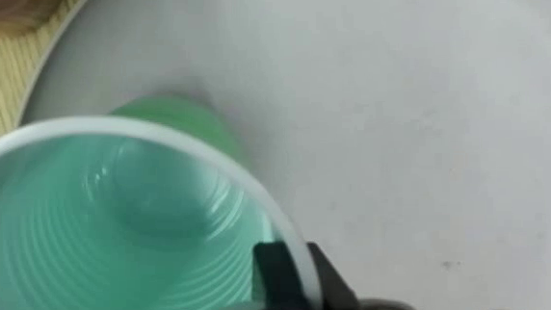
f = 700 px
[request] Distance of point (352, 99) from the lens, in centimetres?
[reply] ~27.6 cm
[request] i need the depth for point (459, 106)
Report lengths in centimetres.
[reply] ~27.9 cm
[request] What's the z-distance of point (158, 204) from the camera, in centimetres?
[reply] ~26.1 cm
